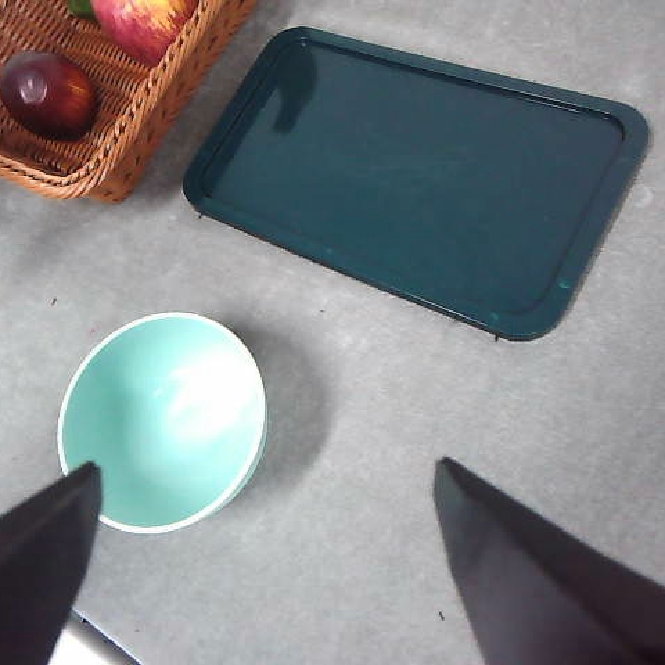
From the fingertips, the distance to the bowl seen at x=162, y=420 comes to 0.278 m.
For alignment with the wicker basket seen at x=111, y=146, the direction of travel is left.
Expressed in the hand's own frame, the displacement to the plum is 0.156 m left, 0.067 m up and 0.379 m forward.
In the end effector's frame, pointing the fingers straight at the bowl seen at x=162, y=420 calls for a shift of 0.066 m left and 0.122 m down.
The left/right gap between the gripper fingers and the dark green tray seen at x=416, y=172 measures 0.096 m right.
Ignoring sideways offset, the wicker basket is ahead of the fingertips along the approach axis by 0.317 m.
